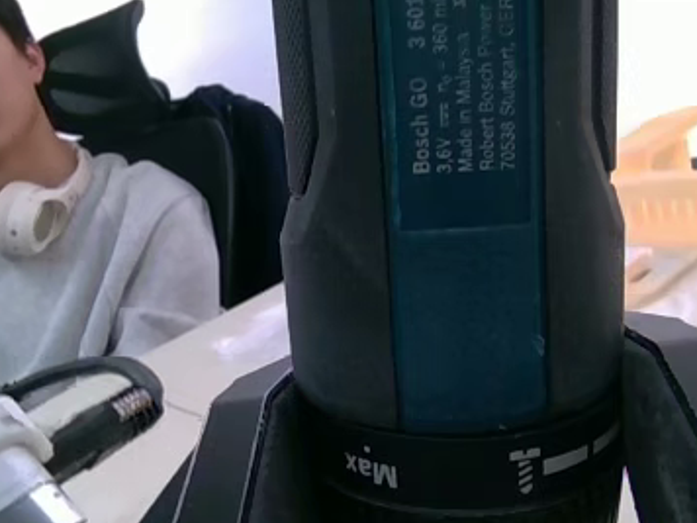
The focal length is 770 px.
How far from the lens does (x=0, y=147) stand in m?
0.91

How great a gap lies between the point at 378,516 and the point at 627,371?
0.03 m

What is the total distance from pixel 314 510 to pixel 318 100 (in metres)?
0.04

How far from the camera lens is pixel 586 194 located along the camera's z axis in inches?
2.83

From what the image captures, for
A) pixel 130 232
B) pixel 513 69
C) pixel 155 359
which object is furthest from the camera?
pixel 130 232

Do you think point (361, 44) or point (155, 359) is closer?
point (361, 44)

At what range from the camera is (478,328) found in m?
0.07

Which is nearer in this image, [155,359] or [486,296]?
[486,296]

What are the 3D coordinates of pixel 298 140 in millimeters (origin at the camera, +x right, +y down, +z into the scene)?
(-5, -11, 75)

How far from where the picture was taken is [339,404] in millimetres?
79

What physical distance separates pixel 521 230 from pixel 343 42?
23mm

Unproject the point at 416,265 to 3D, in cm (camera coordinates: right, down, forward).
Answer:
(0.6, 0.0, 7.2)

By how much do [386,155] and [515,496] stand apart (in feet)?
0.12

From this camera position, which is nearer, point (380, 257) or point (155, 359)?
point (380, 257)

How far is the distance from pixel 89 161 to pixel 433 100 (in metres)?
0.94

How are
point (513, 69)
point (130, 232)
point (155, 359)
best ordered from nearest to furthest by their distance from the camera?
point (513, 69), point (155, 359), point (130, 232)

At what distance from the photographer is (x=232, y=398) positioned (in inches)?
3.22

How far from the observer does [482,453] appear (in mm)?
75

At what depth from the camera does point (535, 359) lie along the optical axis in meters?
0.07

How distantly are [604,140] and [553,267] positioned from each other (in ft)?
0.04

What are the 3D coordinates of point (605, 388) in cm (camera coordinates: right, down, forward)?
(2.7, 1.3, 7.8)

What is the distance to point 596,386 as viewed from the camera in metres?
0.08

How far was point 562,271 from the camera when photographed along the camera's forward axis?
0.07 meters
